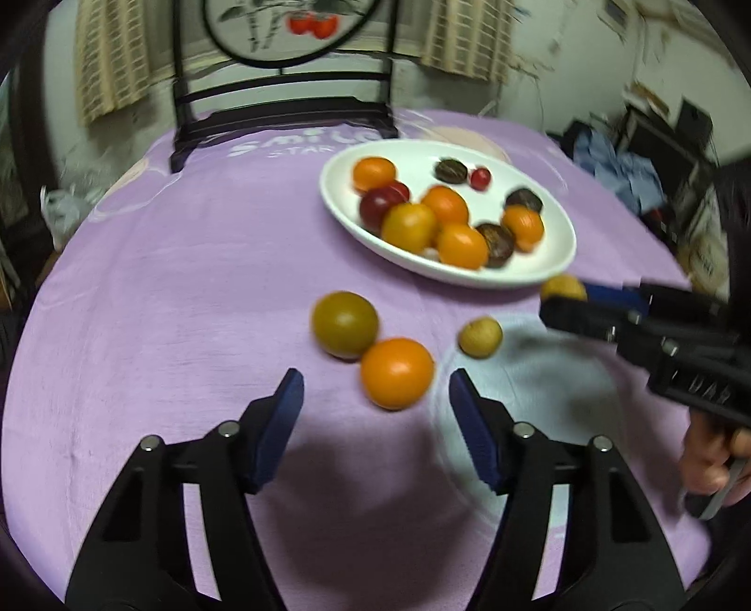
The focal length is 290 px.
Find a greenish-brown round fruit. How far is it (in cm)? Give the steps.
Pixel: (342, 321)
Edges: (330, 353), (359, 295)
Size in the image = √((359 - 330)² + (353 - 295)²) = 65 px
Physical size ≈ 3.5 cm
Depth = focal length · physical size / size in the image = 290 · 3.5 / 65 = 15.6 cm
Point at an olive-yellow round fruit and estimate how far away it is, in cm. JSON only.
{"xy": [481, 336], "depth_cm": 16.4}
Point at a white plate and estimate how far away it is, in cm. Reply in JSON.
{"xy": [413, 158], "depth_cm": 32.4}
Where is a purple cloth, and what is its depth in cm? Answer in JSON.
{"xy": [170, 315], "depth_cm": 16.8}
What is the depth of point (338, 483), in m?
0.120
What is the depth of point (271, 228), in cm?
23.8
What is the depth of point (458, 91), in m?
0.895
